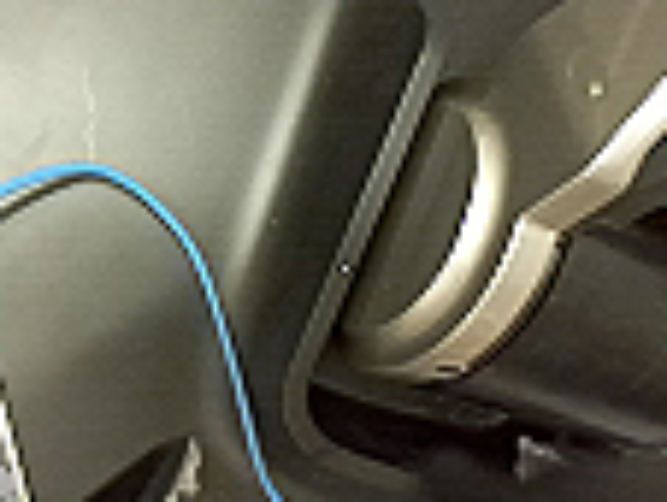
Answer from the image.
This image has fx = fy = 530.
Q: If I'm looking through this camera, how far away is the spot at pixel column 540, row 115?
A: ~179 mm
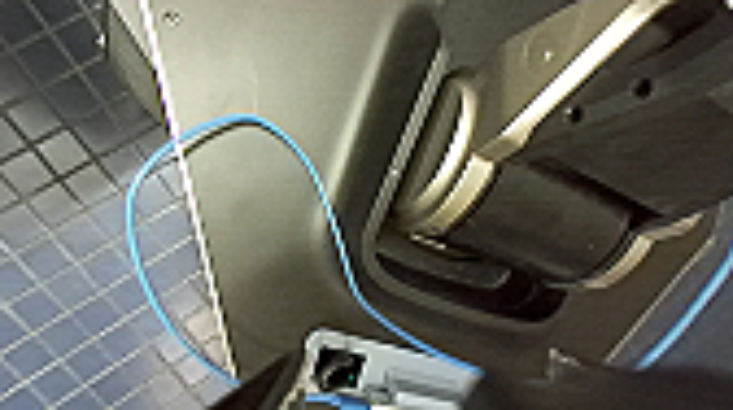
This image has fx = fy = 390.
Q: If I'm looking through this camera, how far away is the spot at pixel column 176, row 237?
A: ~609 mm
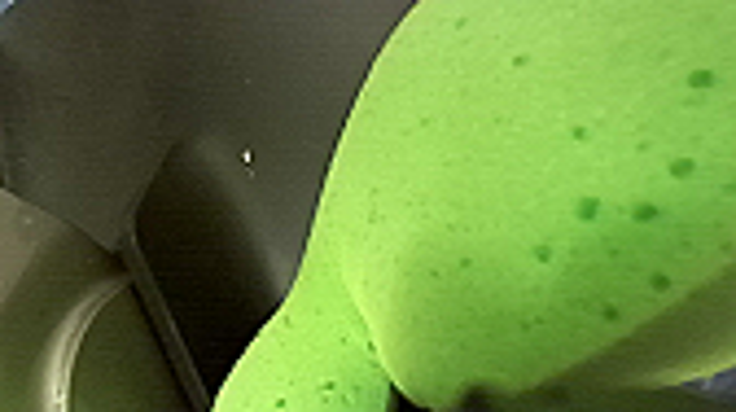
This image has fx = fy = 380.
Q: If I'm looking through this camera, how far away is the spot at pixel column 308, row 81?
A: ~186 mm
